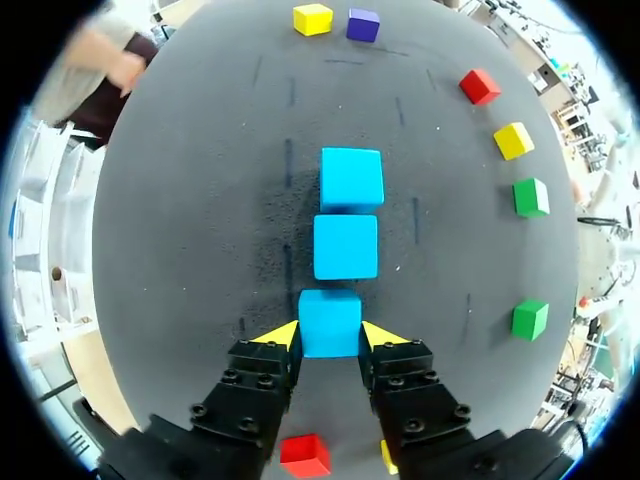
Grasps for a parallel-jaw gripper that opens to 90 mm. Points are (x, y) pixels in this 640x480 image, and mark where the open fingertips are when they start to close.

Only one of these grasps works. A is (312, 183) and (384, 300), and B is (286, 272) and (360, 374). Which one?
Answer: A

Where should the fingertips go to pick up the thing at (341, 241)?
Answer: [[294, 248], [382, 248]]

